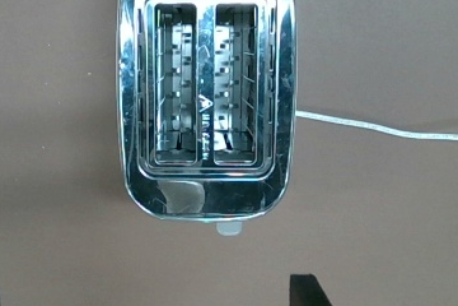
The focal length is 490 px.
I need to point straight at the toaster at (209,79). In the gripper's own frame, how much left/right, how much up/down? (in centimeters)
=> right 4.1 cm, then up 5.1 cm
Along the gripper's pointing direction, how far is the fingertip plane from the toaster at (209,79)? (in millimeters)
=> ~270 mm
